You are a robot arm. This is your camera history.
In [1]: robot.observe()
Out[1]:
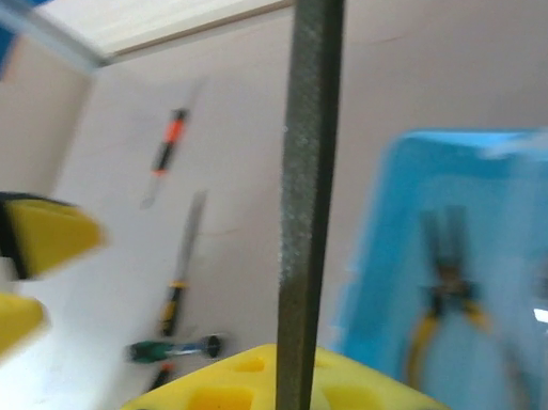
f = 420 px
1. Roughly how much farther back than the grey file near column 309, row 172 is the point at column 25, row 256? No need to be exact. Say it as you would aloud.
Twenty-four centimetres
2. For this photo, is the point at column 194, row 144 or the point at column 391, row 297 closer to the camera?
The point at column 391, row 297
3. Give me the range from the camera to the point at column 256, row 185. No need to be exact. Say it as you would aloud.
Forty-seven centimetres
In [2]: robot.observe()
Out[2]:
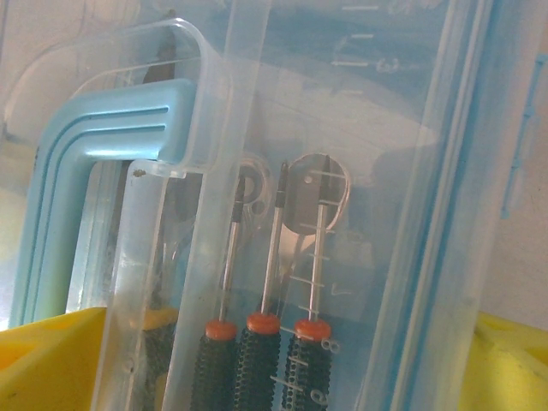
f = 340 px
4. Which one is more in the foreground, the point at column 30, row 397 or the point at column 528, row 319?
The point at column 30, row 397
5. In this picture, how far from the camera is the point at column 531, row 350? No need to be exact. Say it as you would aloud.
Seven centimetres
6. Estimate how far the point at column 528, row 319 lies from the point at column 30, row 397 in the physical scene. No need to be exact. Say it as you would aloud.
Eighteen centimetres
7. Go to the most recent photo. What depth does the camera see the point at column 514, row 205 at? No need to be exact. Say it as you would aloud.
Fifteen centimetres
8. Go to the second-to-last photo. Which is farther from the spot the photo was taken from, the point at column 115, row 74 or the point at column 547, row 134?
The point at column 115, row 74
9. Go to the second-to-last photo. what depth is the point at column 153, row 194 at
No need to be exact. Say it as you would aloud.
Fifty-seven centimetres
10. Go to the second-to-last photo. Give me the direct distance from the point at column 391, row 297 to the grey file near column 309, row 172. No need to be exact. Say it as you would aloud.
Thirty centimetres
